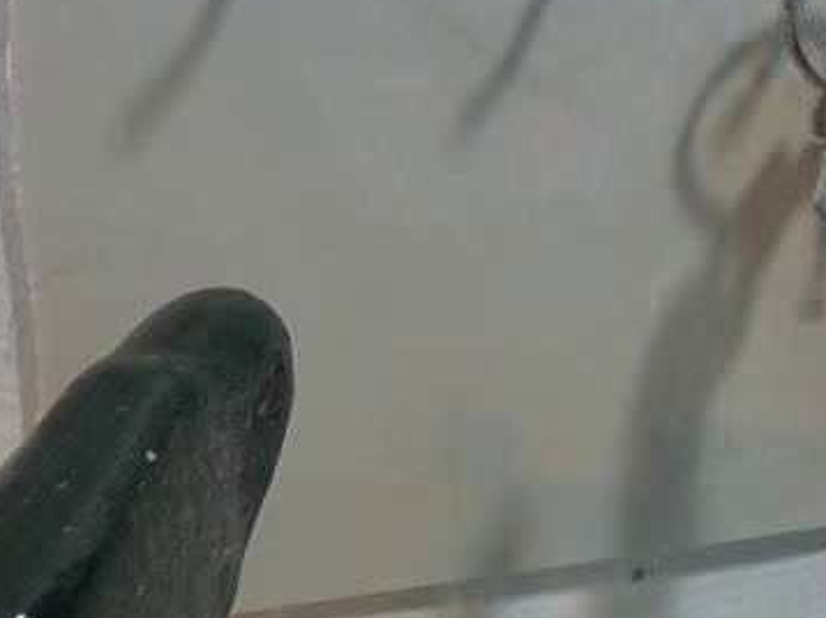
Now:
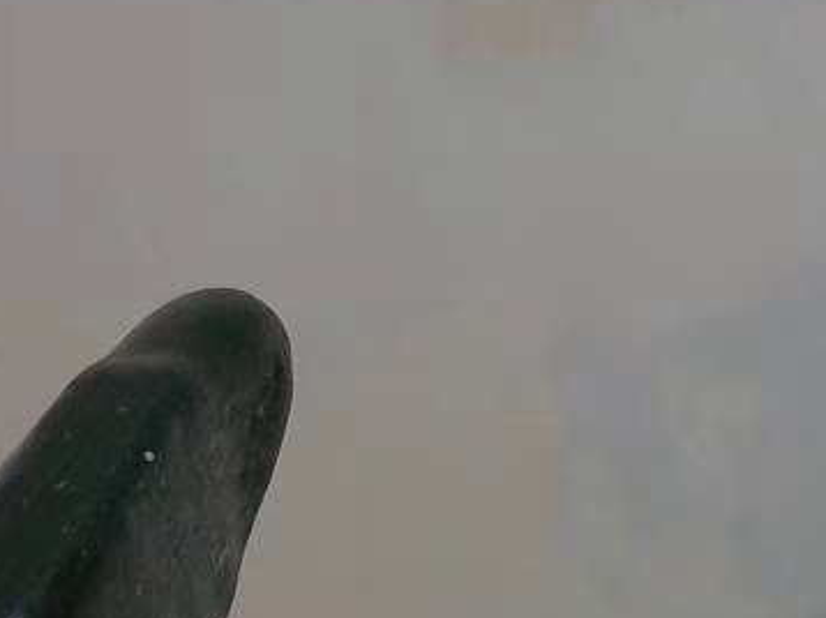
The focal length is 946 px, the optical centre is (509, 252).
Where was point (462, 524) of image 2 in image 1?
out of view
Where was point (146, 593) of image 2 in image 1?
on the gripper
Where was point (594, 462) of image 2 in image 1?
out of view
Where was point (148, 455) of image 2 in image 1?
on the gripper
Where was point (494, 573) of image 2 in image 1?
out of view
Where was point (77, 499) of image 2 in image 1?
on the gripper
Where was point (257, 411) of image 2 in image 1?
on the gripper
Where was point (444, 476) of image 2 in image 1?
out of view
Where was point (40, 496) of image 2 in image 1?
on the gripper
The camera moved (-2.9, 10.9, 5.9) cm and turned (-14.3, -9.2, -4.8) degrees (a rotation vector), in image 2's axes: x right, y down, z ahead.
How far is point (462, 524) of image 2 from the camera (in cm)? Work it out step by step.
In image 1: out of view, so can't triangulate
Depth by eye ~ 29.5 cm
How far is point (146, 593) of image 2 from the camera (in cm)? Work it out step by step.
In image 1: it moves with the camera, so can't triangulate
Depth by eye ~ 6.6 cm
